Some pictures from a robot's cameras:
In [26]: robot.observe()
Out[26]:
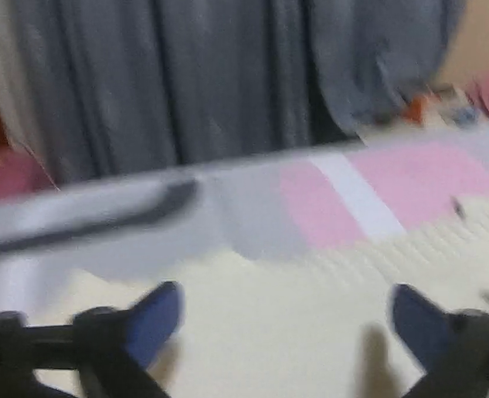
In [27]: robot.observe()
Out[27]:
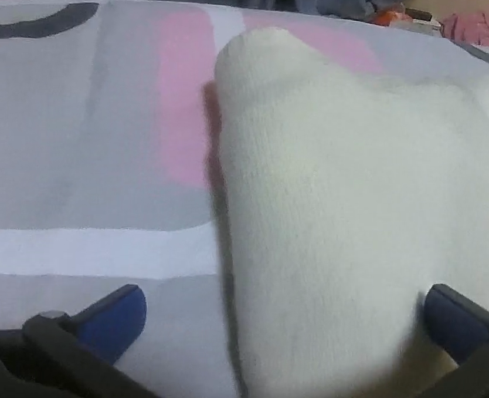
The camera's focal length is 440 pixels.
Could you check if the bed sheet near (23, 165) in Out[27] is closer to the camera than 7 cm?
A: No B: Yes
A: No
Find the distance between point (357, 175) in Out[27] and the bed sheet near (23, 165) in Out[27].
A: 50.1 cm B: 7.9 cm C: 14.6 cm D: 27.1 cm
C: 14.6 cm
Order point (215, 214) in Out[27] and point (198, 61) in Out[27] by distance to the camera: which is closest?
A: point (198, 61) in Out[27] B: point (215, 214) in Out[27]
B: point (215, 214) in Out[27]
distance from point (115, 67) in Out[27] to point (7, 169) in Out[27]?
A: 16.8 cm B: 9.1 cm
B: 9.1 cm
